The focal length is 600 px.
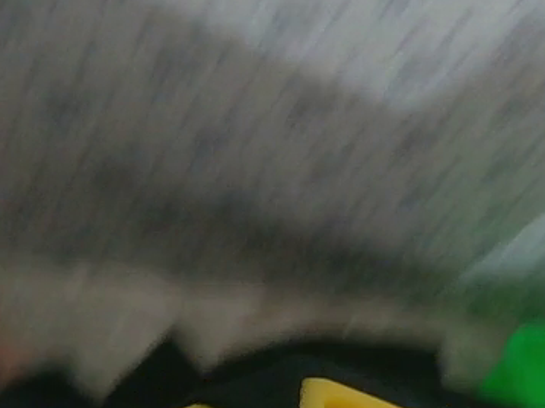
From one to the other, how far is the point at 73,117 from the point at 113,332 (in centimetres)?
24.6

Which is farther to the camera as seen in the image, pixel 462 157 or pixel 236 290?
pixel 236 290

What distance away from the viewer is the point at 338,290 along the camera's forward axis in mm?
750

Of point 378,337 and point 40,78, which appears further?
point 378,337

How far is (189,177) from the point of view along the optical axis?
524 mm

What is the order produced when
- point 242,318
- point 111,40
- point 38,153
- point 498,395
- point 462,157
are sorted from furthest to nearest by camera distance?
point 498,395, point 242,318, point 462,157, point 38,153, point 111,40

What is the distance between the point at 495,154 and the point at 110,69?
36.3 centimetres

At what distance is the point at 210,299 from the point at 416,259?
0.248m

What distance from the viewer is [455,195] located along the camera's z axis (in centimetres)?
61.5

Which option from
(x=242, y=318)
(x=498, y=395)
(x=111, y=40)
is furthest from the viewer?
(x=498, y=395)

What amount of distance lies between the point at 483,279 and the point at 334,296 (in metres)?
0.206

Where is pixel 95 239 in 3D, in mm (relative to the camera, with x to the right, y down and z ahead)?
(-171, 34, 580)

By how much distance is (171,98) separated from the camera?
1.463 feet

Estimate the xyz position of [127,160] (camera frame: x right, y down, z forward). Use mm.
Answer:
(-120, -36, 495)

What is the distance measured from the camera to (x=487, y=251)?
2.388 ft

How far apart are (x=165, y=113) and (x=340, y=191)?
0.197 metres

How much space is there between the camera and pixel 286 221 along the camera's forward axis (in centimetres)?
60.6

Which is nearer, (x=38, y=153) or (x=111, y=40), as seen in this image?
(x=111, y=40)

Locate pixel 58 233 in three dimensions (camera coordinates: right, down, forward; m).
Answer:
(-0.201, 0.028, 0.564)

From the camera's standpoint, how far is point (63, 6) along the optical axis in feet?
1.213

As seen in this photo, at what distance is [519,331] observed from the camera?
0.769m

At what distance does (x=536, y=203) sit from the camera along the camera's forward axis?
65.2cm

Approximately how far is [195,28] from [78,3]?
2.97 inches
